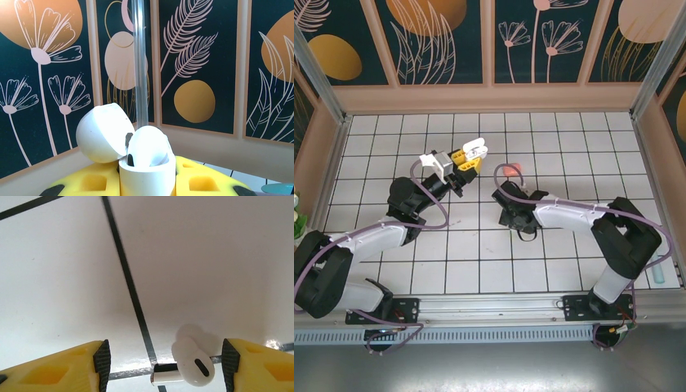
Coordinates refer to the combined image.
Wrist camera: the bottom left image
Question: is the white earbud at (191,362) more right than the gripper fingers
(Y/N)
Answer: Y

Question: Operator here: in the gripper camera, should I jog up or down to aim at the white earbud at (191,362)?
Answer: Down

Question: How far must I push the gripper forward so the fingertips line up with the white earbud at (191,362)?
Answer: 9 mm

